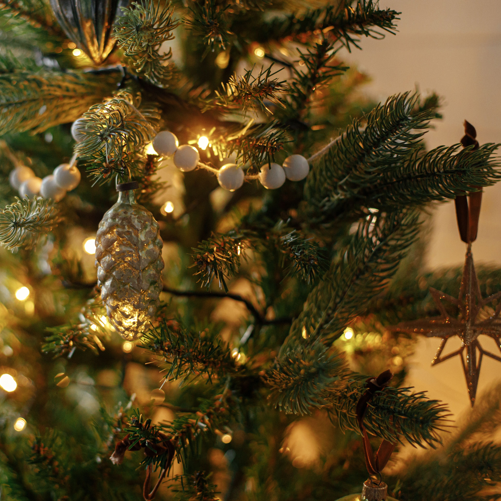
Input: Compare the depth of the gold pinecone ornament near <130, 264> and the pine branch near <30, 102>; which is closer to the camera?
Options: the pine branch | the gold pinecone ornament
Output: the gold pinecone ornament
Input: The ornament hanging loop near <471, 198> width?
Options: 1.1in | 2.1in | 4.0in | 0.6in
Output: 0.6in
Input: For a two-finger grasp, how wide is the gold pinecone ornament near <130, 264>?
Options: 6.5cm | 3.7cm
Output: 3.7cm
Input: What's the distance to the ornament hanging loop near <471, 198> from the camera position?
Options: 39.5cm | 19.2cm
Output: 39.5cm
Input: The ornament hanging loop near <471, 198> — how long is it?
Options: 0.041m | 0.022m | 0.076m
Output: 0.076m
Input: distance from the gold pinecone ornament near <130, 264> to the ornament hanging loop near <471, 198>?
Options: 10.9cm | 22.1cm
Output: 22.1cm
